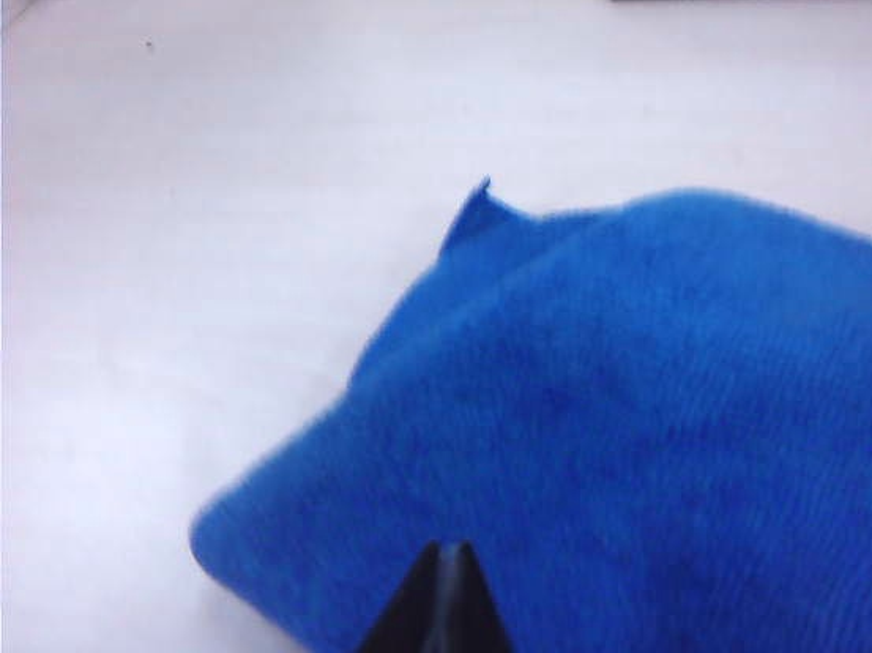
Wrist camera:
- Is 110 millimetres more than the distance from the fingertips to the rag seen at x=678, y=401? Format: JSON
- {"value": true}
